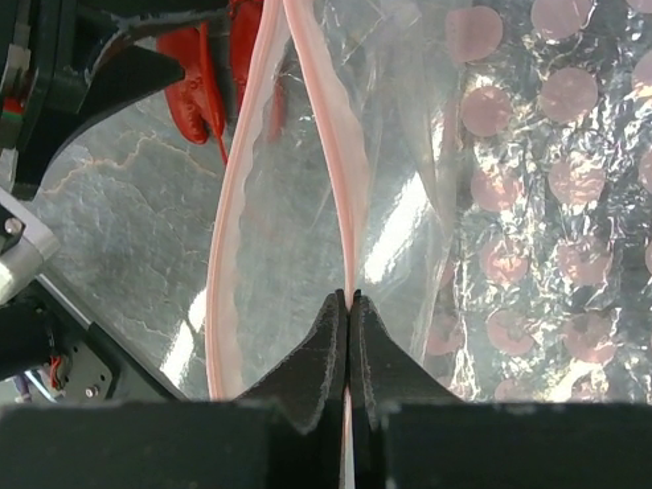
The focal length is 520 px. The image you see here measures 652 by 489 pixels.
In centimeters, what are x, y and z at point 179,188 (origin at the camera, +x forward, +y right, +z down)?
(39.3, -10.9, -4.2)

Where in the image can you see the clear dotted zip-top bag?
(571, 155)

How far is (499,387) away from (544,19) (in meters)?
0.198

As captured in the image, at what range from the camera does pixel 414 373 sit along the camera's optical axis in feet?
0.291

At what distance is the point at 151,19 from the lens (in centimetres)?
23.2

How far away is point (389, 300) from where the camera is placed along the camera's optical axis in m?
0.318

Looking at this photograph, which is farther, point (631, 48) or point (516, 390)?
point (516, 390)

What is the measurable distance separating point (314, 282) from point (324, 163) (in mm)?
80

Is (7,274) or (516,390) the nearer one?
(7,274)

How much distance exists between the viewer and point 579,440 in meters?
0.031

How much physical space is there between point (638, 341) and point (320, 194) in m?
0.195

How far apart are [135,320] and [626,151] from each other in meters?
0.389

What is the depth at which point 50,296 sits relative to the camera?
0.502m

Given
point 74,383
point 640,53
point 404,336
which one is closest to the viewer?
point 640,53

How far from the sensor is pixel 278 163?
1.115 ft

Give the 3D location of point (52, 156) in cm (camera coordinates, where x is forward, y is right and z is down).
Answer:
(26.0, -13.4, -4.3)

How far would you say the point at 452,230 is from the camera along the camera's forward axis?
28.7 centimetres

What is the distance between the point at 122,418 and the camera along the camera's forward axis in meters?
0.034
